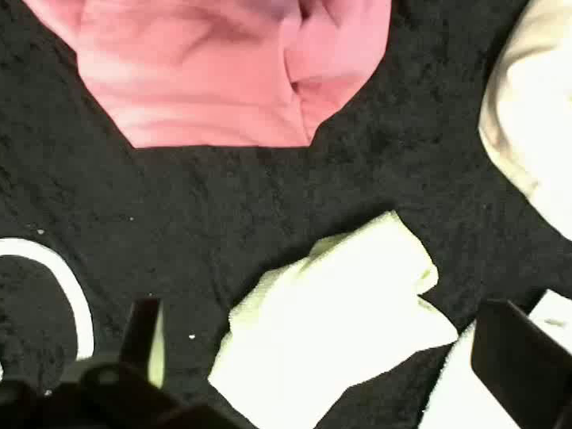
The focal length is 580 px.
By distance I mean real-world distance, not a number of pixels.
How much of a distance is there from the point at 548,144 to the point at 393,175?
0.111 meters

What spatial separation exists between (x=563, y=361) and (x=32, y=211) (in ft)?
1.332

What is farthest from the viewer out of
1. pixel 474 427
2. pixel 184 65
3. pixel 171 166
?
pixel 474 427

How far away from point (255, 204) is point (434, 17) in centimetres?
18.9

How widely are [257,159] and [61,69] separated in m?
0.160

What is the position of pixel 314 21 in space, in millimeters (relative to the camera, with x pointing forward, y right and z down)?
(339, 15, -109)

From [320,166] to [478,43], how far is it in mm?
143

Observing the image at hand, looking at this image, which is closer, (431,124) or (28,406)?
(28,406)

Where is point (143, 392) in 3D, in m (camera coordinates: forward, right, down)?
(0.106, -0.027, 0.034)

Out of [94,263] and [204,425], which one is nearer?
[204,425]

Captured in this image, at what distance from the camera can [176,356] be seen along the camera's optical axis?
0.536 meters

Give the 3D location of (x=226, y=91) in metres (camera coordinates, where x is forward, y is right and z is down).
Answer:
(0.347, -0.036, -0.073)

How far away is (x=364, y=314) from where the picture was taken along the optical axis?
50.8cm

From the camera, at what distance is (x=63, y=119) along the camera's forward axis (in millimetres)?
414

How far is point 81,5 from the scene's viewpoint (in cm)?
35.6

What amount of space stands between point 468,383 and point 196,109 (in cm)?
39.4

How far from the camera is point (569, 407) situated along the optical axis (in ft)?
0.338

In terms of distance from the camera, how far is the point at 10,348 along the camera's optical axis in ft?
1.630

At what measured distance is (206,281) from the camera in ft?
1.654

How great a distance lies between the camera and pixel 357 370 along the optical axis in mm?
558

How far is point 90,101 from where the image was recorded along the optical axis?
41.3cm

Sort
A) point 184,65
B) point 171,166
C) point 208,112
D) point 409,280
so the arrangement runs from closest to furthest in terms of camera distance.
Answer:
1. point 184,65
2. point 208,112
3. point 171,166
4. point 409,280
